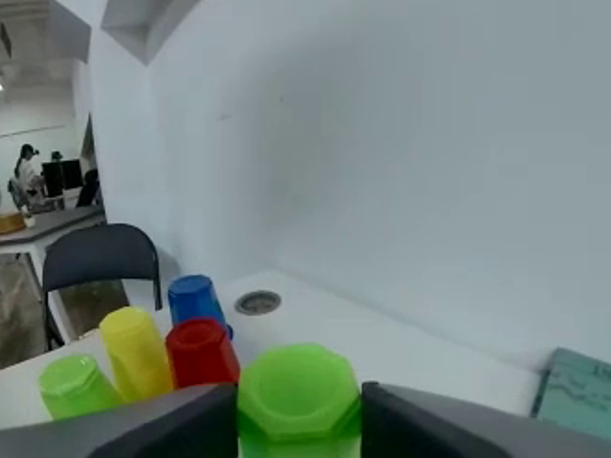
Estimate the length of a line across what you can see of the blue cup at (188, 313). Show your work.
Physical size ≈ 5.3 cm
Endpoints: (172, 321), (218, 301)
Size in the image = sqrt((218 - 172)^2 + (321 - 301)^2) = 50 px
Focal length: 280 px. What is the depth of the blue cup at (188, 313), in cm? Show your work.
Distance = focal length * physical size / size in the image = 280 * 5.3 / 50 = 29.7 cm
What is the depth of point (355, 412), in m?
0.09
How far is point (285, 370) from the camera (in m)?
0.10
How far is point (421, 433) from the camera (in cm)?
6.3
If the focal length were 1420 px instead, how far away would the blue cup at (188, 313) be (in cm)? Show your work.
Distance = focal length * physical size / size in the image = 1420 * 5.3 / 50 = 150.5 cm
